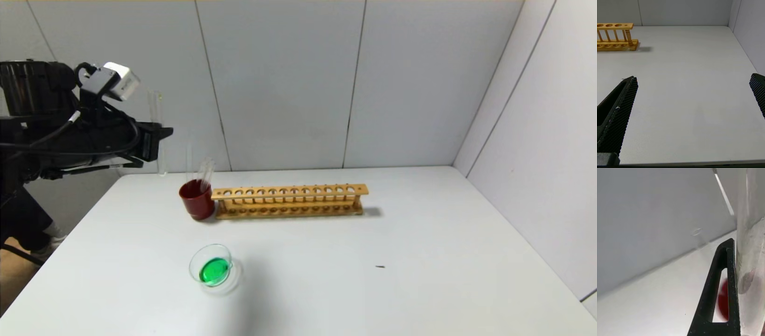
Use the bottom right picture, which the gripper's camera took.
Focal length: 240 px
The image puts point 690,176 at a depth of 39.8 centimeters.
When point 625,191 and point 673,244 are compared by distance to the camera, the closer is point 625,191.
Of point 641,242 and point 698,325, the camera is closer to point 698,325.
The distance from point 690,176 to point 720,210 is 9.9 centimeters.
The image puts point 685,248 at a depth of 52.8 centimeters.
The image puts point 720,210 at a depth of 46.6 centimeters.
